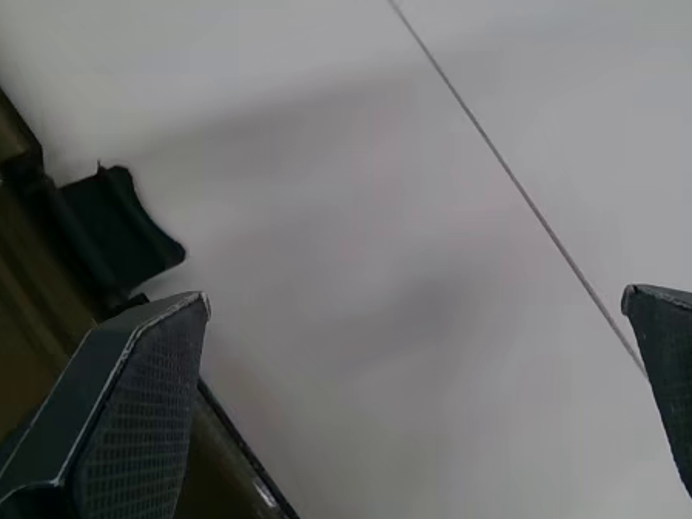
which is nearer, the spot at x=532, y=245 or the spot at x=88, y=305 the spot at x=88, y=305
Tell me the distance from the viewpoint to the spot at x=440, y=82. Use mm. 244 millimeters
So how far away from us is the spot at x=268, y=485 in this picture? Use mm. 153 millimeters
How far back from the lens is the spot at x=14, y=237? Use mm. 153 millimeters
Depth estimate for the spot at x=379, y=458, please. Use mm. 170 millimeters
